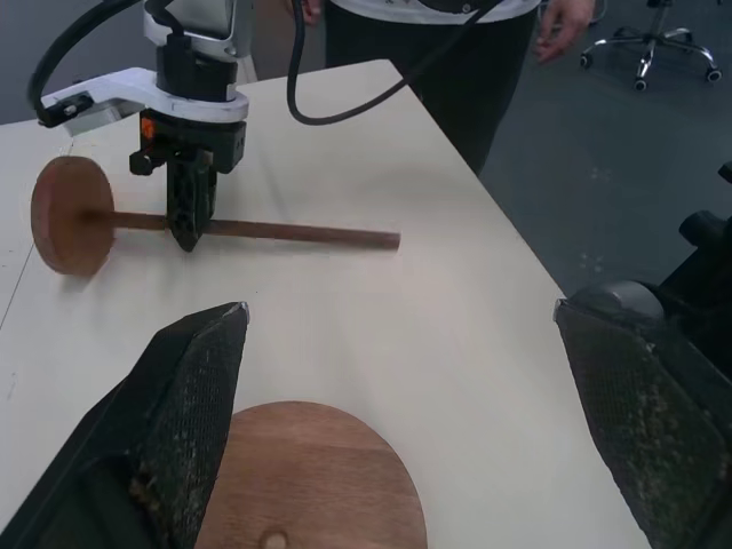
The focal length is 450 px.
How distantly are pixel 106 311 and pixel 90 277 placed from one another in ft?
0.141

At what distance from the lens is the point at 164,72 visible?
0.259m

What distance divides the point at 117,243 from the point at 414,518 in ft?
1.007

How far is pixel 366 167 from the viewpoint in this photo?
1.351ft

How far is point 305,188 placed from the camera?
39.8 cm

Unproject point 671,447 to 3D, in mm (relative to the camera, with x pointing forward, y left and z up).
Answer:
(64, -44, -25)

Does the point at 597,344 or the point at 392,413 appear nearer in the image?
the point at 597,344

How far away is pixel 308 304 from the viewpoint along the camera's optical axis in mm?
310

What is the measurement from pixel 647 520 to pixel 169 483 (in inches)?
2.82

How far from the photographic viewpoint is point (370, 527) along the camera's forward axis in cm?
20.7

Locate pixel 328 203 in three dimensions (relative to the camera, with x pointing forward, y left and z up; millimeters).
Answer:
(383, 31, 62)

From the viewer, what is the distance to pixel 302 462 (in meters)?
0.229

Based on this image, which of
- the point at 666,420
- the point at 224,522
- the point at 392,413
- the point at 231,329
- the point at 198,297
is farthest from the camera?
the point at 198,297

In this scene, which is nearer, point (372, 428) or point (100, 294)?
point (372, 428)

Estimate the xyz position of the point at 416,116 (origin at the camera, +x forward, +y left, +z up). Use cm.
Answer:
(46.6, -5.3, 16.6)

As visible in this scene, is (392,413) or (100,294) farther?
(100,294)

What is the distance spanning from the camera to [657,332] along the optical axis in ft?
0.237

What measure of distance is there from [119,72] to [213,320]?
0.844 feet

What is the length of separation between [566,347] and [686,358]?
32 millimetres

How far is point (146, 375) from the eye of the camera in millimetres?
65

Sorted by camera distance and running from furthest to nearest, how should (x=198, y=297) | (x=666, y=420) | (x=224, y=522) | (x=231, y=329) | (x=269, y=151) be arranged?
(x=269, y=151), (x=198, y=297), (x=224, y=522), (x=231, y=329), (x=666, y=420)

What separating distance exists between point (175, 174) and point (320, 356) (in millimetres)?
154

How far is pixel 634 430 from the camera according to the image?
72 millimetres
